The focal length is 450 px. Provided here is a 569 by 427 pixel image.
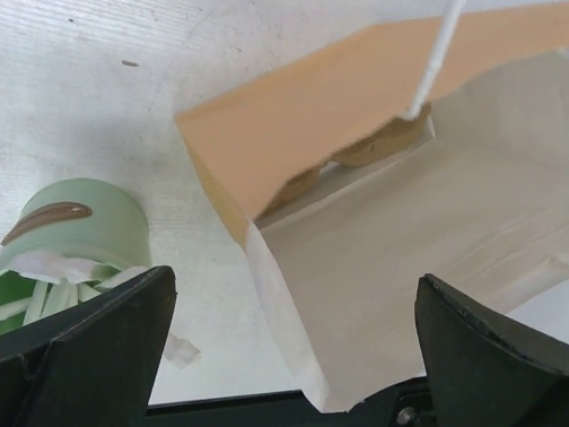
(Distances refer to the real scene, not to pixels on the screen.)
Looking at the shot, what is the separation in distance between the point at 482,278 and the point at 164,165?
282 mm

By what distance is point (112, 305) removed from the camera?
0.108 metres

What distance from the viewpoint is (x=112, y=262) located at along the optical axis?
0.261 metres

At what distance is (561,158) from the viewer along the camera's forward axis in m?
0.275

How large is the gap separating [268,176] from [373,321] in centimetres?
11.9

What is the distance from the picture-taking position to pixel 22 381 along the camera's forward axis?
0.073m

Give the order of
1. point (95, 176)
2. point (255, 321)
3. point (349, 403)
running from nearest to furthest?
1. point (349, 403)
2. point (95, 176)
3. point (255, 321)

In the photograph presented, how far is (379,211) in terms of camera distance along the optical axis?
34.6cm

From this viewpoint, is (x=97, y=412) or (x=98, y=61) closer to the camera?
(x=97, y=412)

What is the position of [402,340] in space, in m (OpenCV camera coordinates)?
(0.061, 0.066, 0.224)

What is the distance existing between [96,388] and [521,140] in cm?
30.7

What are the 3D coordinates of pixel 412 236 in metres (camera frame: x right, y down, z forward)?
(0.088, 0.016, 0.300)

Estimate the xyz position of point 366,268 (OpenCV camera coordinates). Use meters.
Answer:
(0.053, 0.036, 0.286)

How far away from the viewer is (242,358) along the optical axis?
49.8cm

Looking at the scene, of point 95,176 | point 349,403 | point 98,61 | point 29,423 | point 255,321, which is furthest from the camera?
point 255,321

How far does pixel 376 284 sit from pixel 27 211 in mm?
266

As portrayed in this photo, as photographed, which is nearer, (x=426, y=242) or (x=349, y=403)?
(x=349, y=403)

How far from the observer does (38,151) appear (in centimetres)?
36.8

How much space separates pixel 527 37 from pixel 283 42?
253mm

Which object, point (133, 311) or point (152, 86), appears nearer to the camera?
point (133, 311)

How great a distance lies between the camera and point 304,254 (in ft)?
1.073

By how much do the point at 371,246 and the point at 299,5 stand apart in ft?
0.747

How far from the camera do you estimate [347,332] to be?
9.37 inches
